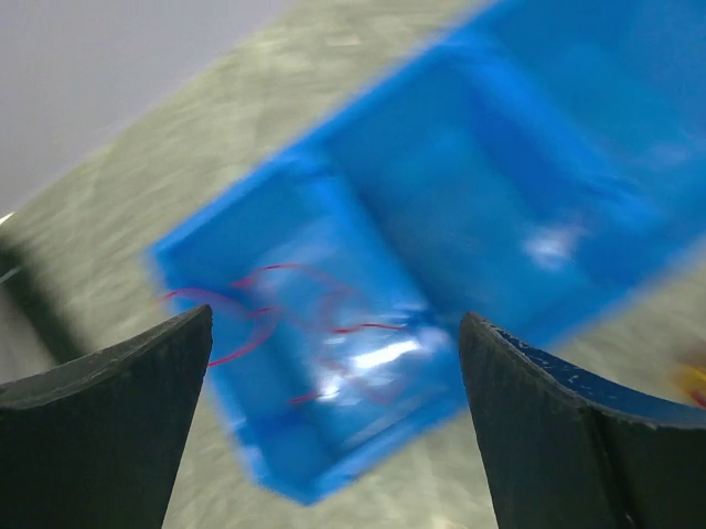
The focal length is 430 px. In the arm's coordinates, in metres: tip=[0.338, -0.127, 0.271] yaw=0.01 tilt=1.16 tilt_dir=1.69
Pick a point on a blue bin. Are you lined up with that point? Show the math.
Blue bin: at (513, 181)
Going straight down, the gripper lands at: (415, 361)
Error right in the picture ≈ 0.095 m
Error up in the picture ≈ 0.157 m
Picture right, in the arm's axes = (cos(yaw), sin(yaw)) = (cos(0.01), sin(0.01)) = (1.000, 0.010)
Picture up, in the arm's axes = (-sin(yaw), cos(yaw)) = (-0.010, 1.000)
Move = error right * picture right + error up * picture up = 0.095 * (1.000, 0.010) + 0.157 * (-0.010, 1.000) = (0.093, 0.158) m
Target = tip + move = (0.338, -0.127) + (0.093, 0.158) = (0.431, 0.031) m
Distance to move = sqrt(0.093^2 + 0.158^2) = 0.183 m
Lined up (within 0.02 m)? 0.183 >= 0.02, so no
